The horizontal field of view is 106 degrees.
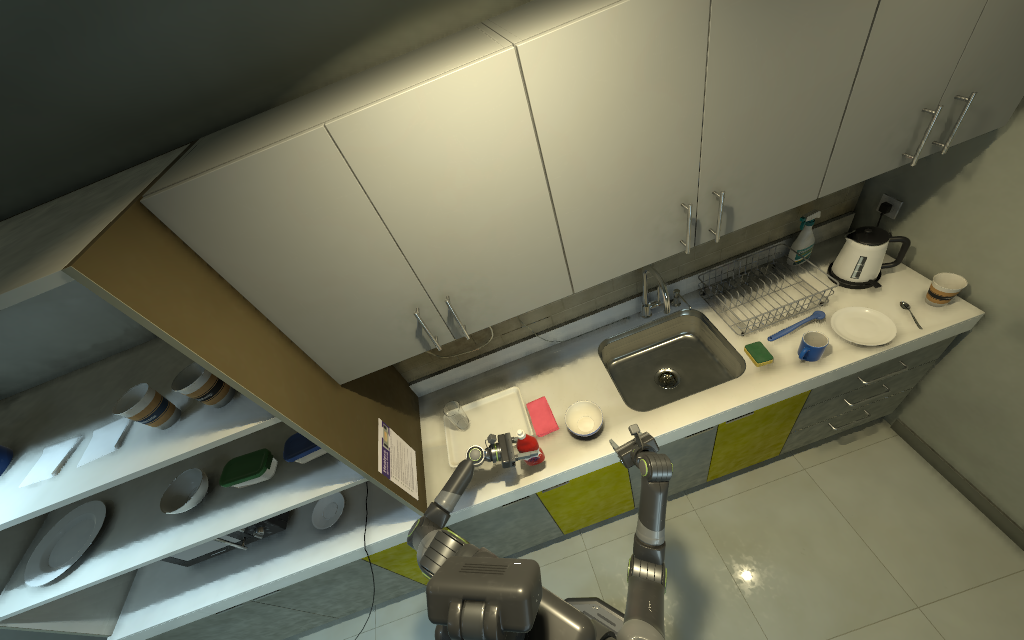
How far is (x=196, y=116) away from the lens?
100.3 centimetres

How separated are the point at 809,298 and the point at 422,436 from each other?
180.8cm

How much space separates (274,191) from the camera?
2.684 feet

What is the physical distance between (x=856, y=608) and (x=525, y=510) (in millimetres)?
1464

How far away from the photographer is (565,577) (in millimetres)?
2029

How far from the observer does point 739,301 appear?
5.743 ft

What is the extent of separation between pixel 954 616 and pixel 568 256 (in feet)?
7.135

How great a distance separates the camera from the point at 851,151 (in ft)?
3.641

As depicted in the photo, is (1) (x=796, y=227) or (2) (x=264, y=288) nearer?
(2) (x=264, y=288)

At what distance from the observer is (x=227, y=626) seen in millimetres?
1791

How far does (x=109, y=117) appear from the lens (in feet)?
3.162

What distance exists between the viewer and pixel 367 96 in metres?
0.809

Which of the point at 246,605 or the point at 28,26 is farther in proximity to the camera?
the point at 246,605

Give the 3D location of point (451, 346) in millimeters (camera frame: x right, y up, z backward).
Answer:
(-276, -121, -1777)

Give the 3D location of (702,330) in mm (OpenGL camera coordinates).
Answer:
(896, -49, -1834)

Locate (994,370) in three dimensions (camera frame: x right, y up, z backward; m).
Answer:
(1.853, -0.194, -1.498)

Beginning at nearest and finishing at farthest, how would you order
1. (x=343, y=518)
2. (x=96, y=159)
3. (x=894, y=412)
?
1. (x=96, y=159)
2. (x=343, y=518)
3. (x=894, y=412)

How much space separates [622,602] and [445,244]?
6.363ft

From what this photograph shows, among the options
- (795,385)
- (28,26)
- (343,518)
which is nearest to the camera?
(28,26)

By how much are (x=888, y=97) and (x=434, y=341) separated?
138.3 centimetres

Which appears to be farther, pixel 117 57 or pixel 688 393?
pixel 688 393

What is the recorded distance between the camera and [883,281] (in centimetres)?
164.3

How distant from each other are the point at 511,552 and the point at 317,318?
1.669 m
